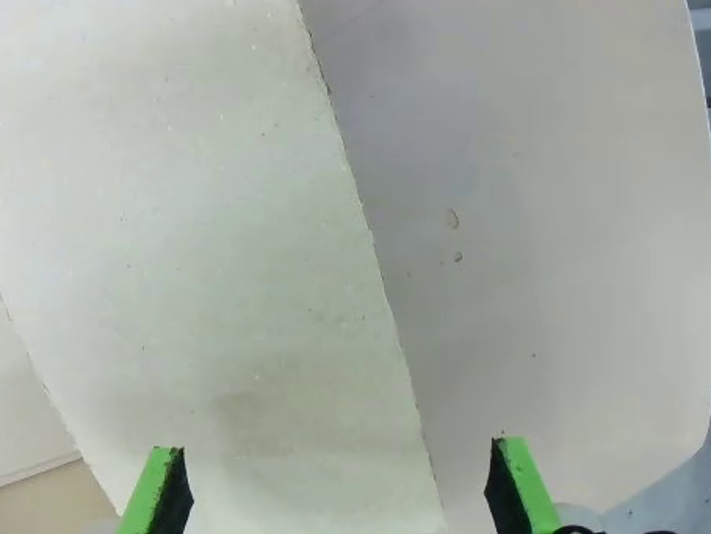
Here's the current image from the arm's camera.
Estimate the camera's range to point (348, 108). Use m. Leave out the unit. Answer: 0.277
What's the camera depth reading for point (162, 274) (m)? Leave out the unit. Answer: 0.146
How far does the camera sit from point (544, 331) (m)? Leave out the unit. Answer: 0.343
please estimate depth for point (675, 66)
Use m. Leave out the unit. Answer: 0.326
Please estimate how far point (675, 66) lies from point (653, 520). Use m. Leave out the unit. Answer: 1.936
What's the camera's distance to point (450, 137) (m)? Leave out the unit. Answer: 0.294
Judge whether point (653, 520) lies more than 3 m away from the camera. Answer: nope
distance camera point (101, 409)
Use m. Leave out the unit. Answer: 0.161
